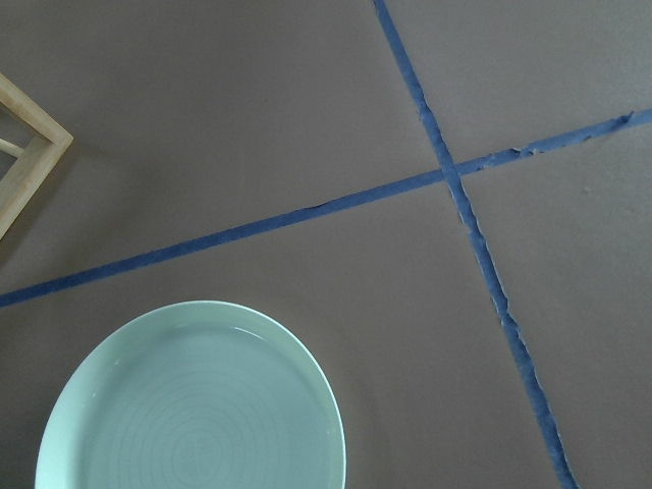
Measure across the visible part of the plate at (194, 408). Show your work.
Physical span ≈ 17.3 cm
Edges: (60, 394), (333, 394)
Span in the image = 333 - 60 = 273 px
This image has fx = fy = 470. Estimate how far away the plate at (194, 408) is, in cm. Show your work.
Distance from the camera = focal length · physical span / span in the image = 470 · 17.3 / 273 = 29.8 cm
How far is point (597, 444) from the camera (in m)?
0.26
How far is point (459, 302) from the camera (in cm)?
30.0
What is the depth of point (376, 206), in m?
0.33
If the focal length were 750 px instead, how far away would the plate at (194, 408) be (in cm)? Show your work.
Distance from the camera = focal length · physical span / span in the image = 750 · 17.3 / 273 = 47.5 cm
